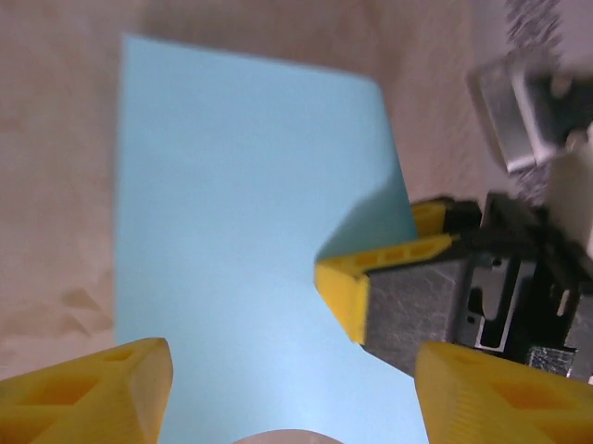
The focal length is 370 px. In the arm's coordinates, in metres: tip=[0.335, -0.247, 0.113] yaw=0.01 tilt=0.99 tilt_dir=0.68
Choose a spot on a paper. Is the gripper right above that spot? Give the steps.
Paper: pixel (258, 168)
Spot straight below the gripper: (118, 315)
Error right in the picture ≈ 0.040 m
Error up in the picture ≈ 0.066 m
Picture right, in the arm's axes = (cos(yaw), sin(yaw)) = (cos(0.01), sin(0.01)) = (1.000, 0.010)
Picture up, in the arm's axes = (-sin(yaw), cos(yaw)) = (-0.010, 1.000)
Move = error right × picture right + error up × picture up = 0.040 × (1.000, 0.010) + 0.066 × (-0.010, 1.000) = (0.039, 0.066) m
New position = tip + move = (0.335, -0.247) + (0.039, 0.066) = (0.374, -0.181) m
Distance to move = √(0.039² + 0.066²) = 0.077 m
Lined up (within 0.02 m)? 0.077 ≥ 0.02, so no
